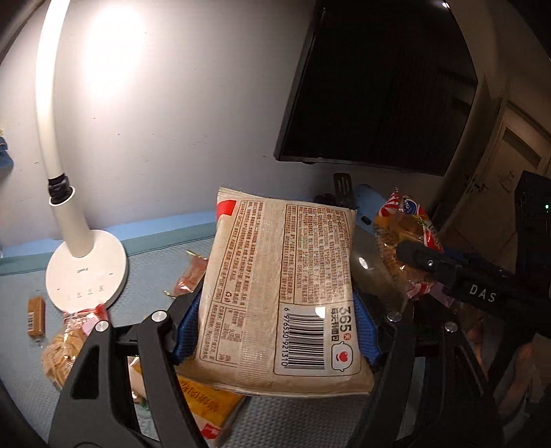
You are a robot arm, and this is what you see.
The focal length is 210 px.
Estimate depth: the spot at (109, 104).
7.6 inches
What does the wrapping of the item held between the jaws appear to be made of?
It appears to be made of clear, glossy plastic film.
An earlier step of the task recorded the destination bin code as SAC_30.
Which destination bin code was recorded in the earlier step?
The recorded destination bin code was SAC_30.
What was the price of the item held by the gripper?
The photo does not show that.
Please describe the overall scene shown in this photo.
A dark two-jawed gripper holds a plastic-wrapped package with a barcode label above a grey table. Several other packaged items lie on the table, along with the round white base of an upright pole. A large dark panel, a pale wall and another piece of black equipment are visible beyond.
